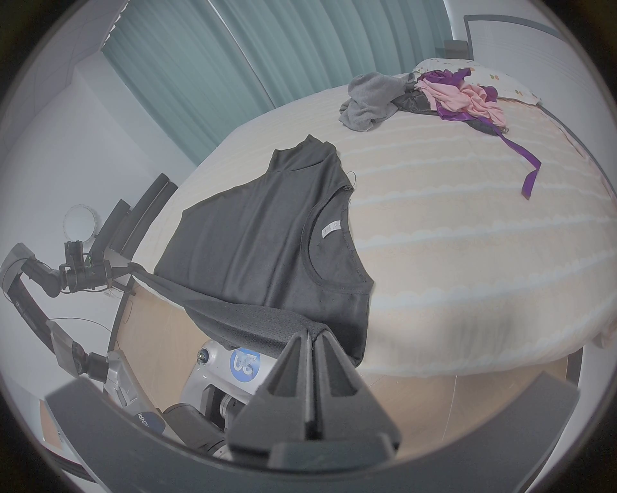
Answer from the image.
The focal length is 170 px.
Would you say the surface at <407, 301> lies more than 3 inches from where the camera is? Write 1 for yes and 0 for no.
1
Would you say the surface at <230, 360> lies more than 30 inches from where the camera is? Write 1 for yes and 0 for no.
0
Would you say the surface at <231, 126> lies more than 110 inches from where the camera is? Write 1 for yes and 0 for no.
0
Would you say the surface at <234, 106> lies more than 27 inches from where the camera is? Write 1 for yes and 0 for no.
1
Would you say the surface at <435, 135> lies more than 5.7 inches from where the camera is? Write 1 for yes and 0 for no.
1
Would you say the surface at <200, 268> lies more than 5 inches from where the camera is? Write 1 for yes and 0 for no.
1
